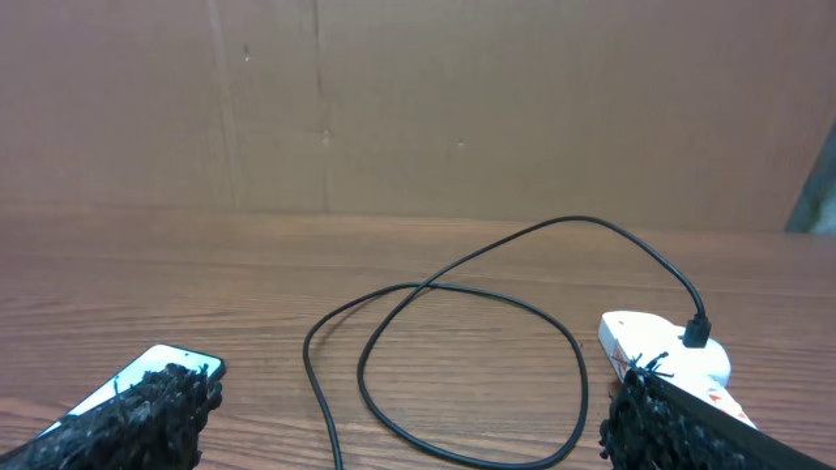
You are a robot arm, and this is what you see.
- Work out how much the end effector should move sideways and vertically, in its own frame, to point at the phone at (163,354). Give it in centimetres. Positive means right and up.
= (-21.3, -17.0)
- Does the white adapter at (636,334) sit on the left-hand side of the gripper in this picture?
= no
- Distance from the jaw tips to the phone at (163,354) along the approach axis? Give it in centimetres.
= 20.8
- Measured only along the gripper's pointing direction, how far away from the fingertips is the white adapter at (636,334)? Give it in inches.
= 7.2
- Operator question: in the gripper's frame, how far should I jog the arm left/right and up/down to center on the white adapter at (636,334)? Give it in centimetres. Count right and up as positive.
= (16.4, -12.8)
